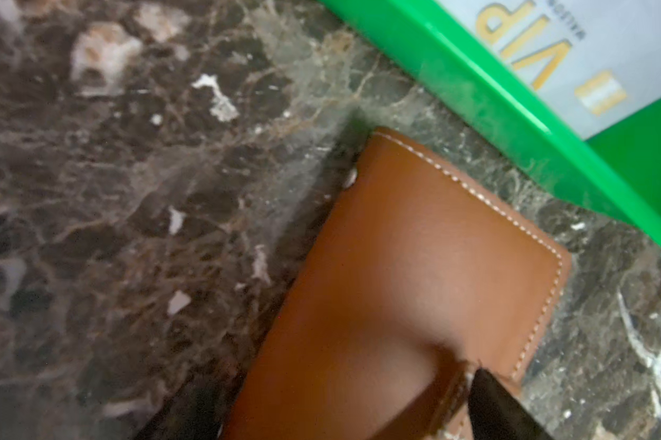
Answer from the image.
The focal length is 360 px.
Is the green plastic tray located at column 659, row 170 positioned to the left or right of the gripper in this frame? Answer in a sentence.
Relative to the end effector, the green plastic tray located at column 659, row 170 falls on the right.
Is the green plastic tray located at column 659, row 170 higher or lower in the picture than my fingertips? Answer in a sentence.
The green plastic tray located at column 659, row 170 is higher in the picture.
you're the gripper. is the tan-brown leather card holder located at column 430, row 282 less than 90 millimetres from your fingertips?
yes
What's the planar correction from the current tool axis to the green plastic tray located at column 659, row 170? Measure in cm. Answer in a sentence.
The alignment correction needed for the green plastic tray located at column 659, row 170 in the end effector's frame is 9.6 centimetres right and 4.5 centimetres up.
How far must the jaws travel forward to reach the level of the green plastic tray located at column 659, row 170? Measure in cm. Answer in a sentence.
Along where the gripper points, the separation between its tips and the green plastic tray located at column 659, row 170 is 3.3 centimetres.
